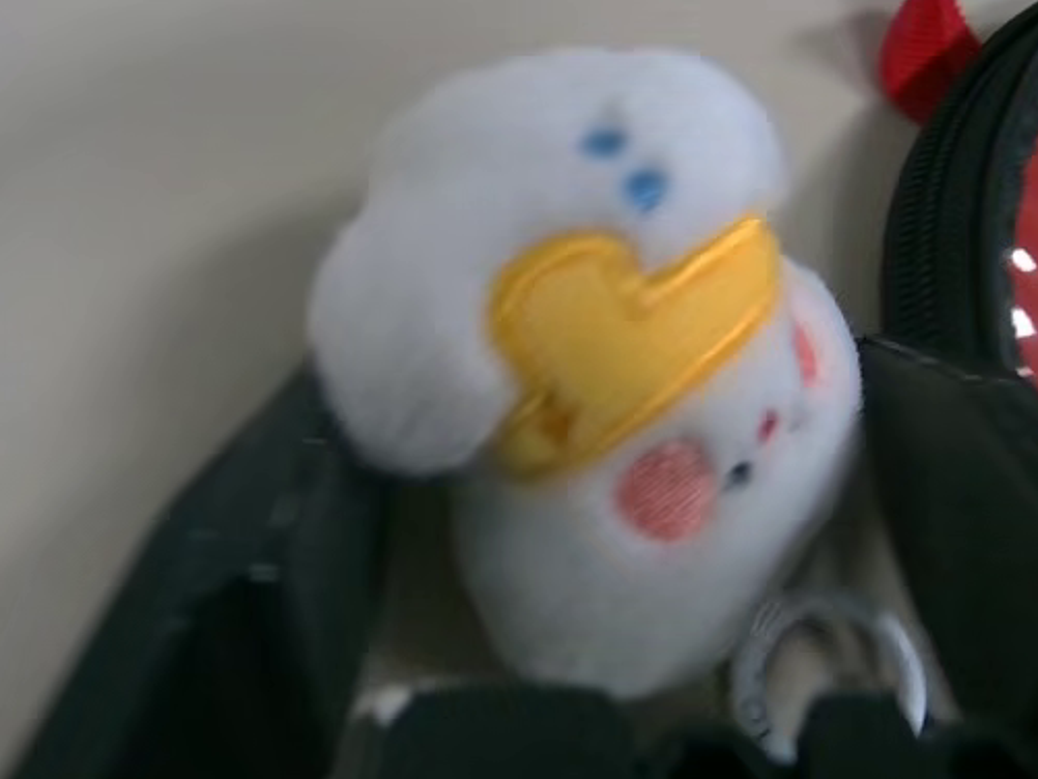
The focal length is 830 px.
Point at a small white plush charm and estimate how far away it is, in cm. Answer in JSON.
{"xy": [560, 313], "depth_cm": 7.6}
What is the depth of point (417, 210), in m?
0.08
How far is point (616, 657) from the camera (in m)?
0.08
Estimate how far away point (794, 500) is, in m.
0.09
